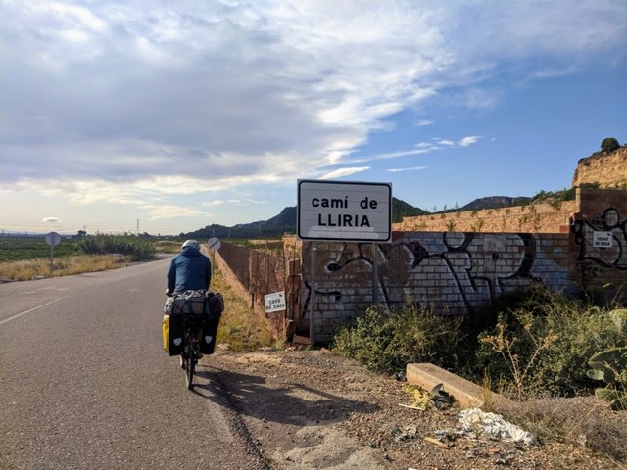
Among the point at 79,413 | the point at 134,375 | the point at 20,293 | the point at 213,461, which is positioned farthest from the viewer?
the point at 20,293

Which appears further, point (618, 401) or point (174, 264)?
point (174, 264)

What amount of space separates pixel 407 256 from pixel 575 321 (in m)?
2.95

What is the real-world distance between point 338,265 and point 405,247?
1403mm

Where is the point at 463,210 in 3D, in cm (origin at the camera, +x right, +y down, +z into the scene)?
(566, -94, 1838)

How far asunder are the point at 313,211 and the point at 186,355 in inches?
129

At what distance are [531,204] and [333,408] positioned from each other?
10.3 m

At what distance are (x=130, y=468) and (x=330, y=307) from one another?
5.10 meters

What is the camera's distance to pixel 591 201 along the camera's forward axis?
34.4ft

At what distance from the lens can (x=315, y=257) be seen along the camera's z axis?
8430 millimetres

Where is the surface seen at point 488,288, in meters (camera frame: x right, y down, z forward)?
(3.43, 1.05, 9.57)

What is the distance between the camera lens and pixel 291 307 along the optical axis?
28.0 feet

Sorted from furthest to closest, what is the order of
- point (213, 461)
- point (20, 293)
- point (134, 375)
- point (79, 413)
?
point (20, 293) → point (134, 375) → point (79, 413) → point (213, 461)

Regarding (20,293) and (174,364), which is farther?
(20,293)

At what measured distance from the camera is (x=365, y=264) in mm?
8789

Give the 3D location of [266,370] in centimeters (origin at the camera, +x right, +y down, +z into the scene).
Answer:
(-64, 186, 671)

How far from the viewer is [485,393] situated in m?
4.64

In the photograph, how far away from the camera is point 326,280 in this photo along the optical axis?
8.58 metres

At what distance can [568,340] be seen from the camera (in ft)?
21.9

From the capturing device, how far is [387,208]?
8.34 metres

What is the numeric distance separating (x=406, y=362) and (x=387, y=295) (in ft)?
7.97

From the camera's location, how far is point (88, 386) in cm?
586

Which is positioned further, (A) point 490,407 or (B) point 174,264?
(B) point 174,264
